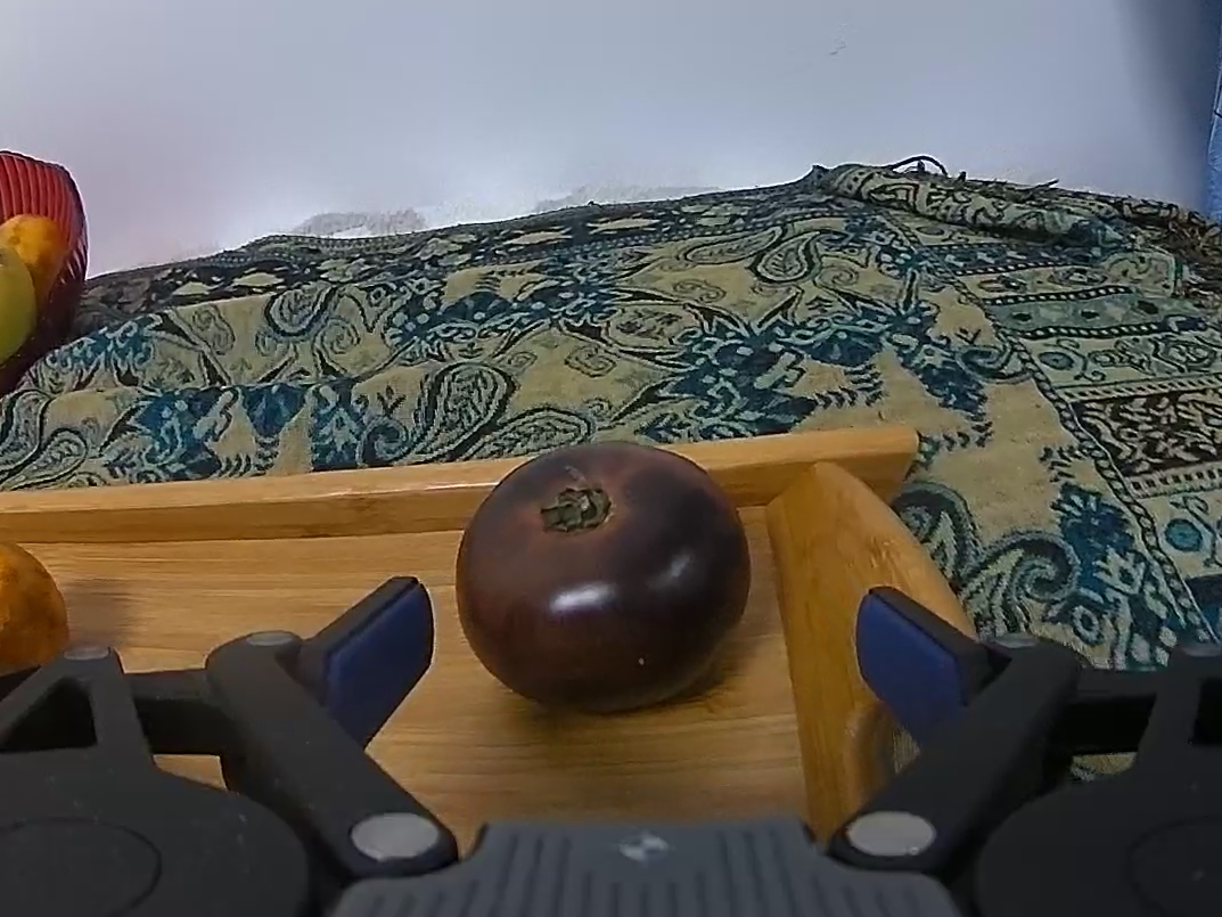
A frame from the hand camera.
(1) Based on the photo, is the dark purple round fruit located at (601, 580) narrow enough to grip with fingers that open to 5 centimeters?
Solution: No.
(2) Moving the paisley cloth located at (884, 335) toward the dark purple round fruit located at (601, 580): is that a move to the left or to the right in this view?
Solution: Left.
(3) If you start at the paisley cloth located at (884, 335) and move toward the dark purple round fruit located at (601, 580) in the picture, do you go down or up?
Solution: Down.
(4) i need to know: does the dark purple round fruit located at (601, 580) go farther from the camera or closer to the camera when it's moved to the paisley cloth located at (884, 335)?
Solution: Farther.
